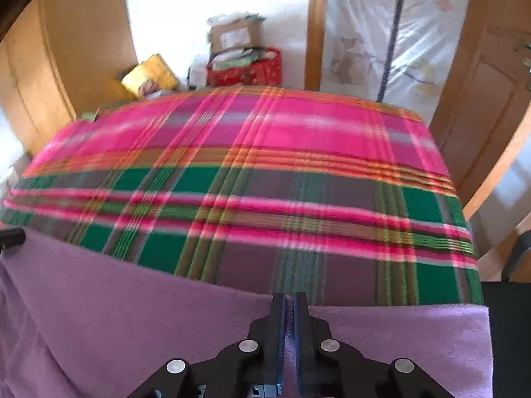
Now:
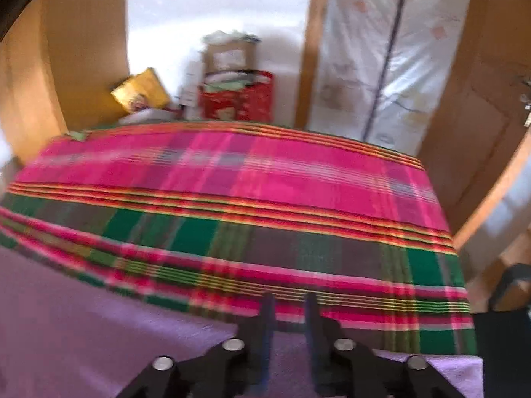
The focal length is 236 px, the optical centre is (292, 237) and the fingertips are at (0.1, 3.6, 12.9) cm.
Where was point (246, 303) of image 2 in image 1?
[240, 230]
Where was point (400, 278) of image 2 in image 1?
[395, 212]
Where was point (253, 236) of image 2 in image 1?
[251, 176]
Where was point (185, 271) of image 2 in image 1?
[186, 208]
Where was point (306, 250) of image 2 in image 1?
[300, 185]
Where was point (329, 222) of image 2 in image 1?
[324, 163]
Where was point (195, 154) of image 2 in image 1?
[200, 115]
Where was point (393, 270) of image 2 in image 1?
[387, 204]
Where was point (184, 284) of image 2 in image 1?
[184, 219]
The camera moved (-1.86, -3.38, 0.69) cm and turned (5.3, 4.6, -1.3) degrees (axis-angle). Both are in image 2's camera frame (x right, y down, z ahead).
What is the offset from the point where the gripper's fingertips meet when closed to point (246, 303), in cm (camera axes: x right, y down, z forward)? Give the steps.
Same point in image 1: (240, 230)
Lens distortion: small
With the camera's turn undone = (240, 230) rotated by (-5.3, -4.6, 1.3) degrees = (220, 251)
Parallax in y = 251 - 303 = -52 px
Pixels from centre = 251 - 237 = 14 px
Depth = (focal length × move down - pixels from centre × move ahead) / parallax = (236 × (-3.38) - 14 × 0.69) / (-52) = (-797.68 - 9.66) / (-52) = -807.34 / (-52) = 15.5 cm
Right of the camera ≈ -3.1 cm
Down from the camera ≈ 4.5 cm
Offset = (right, down, depth) - fingertips = (-3.1, 4.5, 15.5) - (0.1, 3.6, 12.9) = (-3.2, 0.9, 2.6) cm
Would closing now pinch that exact spot? no
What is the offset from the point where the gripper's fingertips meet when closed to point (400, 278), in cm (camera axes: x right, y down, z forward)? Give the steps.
Same point in image 1: (395, 212)
Lens distortion: too large to triangulate
Depth ≈ 16.9 cm
Right of the camera ≈ 8.5 cm
Down from the camera ≈ 3.2 cm
Offset = (right, down, depth) - fingertips = (8.5, 3.2, 16.9) - (0.1, 3.6, 12.9) = (8.4, -0.4, 4.0) cm
Would closing now pinch that exact spot? no
